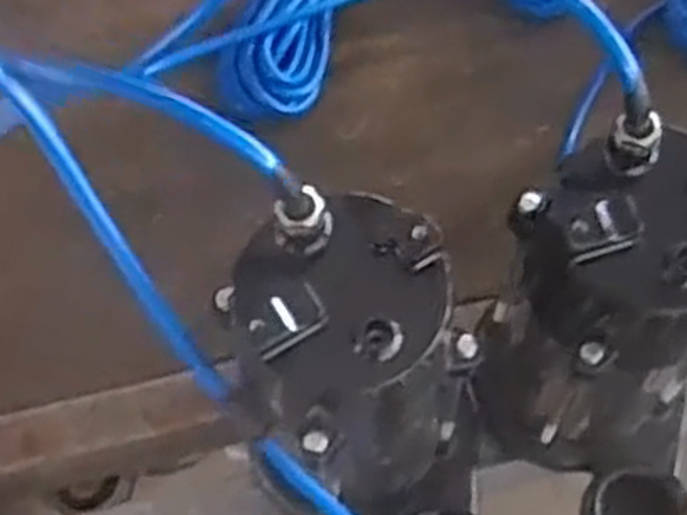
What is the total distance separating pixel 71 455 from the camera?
0.642 metres

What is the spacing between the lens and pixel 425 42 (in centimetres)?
73.8

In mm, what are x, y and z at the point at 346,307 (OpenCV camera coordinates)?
(2, 20, 437)

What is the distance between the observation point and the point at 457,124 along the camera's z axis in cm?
72.0

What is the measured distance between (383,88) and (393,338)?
342 mm

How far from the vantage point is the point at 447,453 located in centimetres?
59.5

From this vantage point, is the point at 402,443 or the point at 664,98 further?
the point at 664,98

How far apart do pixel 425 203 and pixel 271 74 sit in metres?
0.127

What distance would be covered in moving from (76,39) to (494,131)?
297 millimetres

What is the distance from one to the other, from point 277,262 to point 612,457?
0.829 feet

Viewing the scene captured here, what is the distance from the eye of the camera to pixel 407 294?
0.434 m

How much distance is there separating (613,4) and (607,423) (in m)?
0.316

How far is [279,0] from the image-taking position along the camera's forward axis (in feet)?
2.280

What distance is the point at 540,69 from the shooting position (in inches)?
28.76

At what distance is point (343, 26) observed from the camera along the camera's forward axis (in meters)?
0.734

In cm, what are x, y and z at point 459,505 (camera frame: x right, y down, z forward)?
(6.3, 13.4, 58.8)

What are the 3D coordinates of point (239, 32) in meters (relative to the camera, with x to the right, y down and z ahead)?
(-0.065, -0.142, 0.685)

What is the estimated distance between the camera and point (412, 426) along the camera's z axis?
0.555m

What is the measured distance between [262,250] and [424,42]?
346 millimetres
